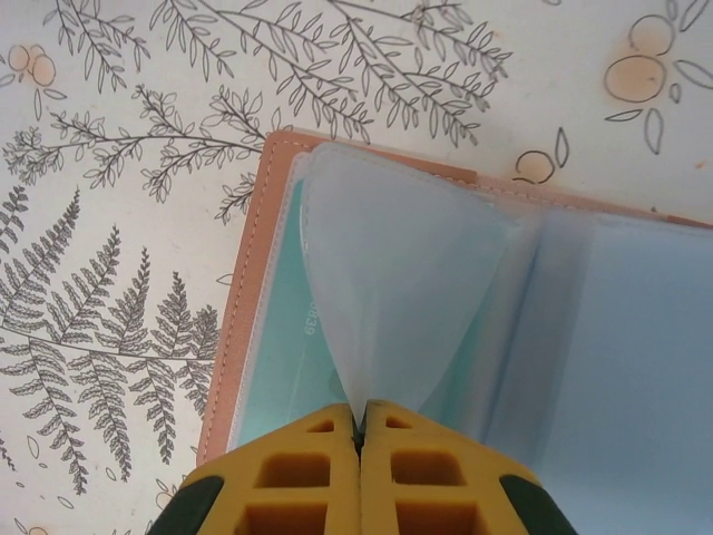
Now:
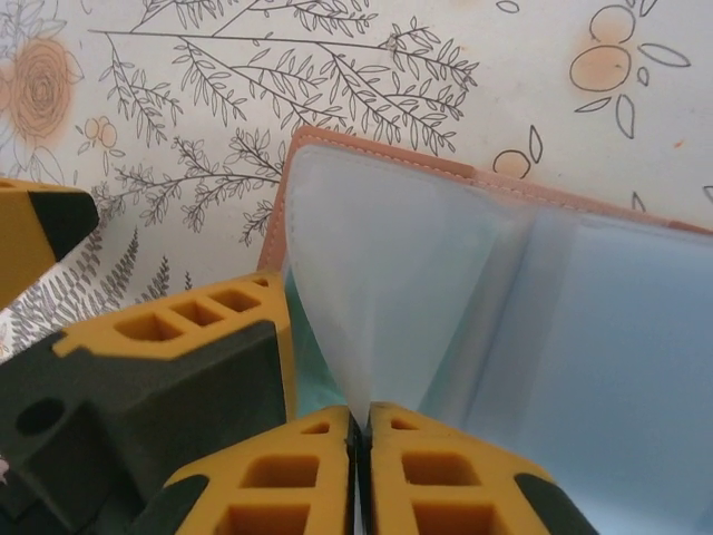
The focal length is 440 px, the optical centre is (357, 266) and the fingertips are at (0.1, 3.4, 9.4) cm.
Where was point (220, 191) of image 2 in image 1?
[194, 156]
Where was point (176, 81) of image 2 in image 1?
[143, 17]
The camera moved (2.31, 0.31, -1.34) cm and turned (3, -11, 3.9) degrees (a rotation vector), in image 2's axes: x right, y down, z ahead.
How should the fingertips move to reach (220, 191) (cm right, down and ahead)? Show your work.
Same point in image 1: (194, 156)
Lens distortion: small
Corrected for the turn = (194, 156) rotated by (-3, 11, -3.9) degrees = (280, 193)
Parallax in x = 280 - 220 = 60 px
Pixels from centre = 280 - 357 = -77 px
Depth = (focal length × move right - pixels from centre × move ahead) / parallax = (440 × 2.31 - (-77) × (-1.34)) / 60 = (1016.4 - 103.18) / 60 = 913.22 / 60 = 15.2 cm
Right of the camera = (x - centre x) × depth / focal length = (220 - 357) × 15.2 / 440 = -4.7 cm
Down from the camera = (y - centre y) × depth / focal length = (191 - 266) × 15.2 / 440 = -2.6 cm
From the fingertips = (right, down, depth) - fingertips = (-4.7, -2.6, 15.2) - (0.1, 3.4, 9.4) = (-4.8, -6.0, 5.8) cm
Between the fingers? no
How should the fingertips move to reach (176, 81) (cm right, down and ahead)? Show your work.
Same point in image 1: (143, 17)
Lens distortion: small
Corrected for the turn = (143, 17) rotated by (-3, 11, -3.9) degrees = (230, 74)
Parallax in x = 230 - 176 = 54 px
Pixels from centre = 230 - 357 = -127 px
Depth = (focal length × move right - pixels from centre × move ahead) / parallax = (440 × 2.31 - (-127) × (-1.34)) / 54 = (1016.4 - 170.18) / 54 = 846.22 / 54 = 15.7 cm
Right of the camera = (x - centre x) × depth / focal length = (176 - 357) × 15.7 / 440 = -6.5 cm
Down from the camera = (y - centre y) × depth / focal length = (81 - 266) × 15.7 / 440 = -6.6 cm
From the fingertips = (right, down, depth) - fingertips = (-6.5, -6.6, 15.7) - (0.1, 3.4, 9.4) = (-6.6, -10.0, 6.3) cm
Between the fingers? no
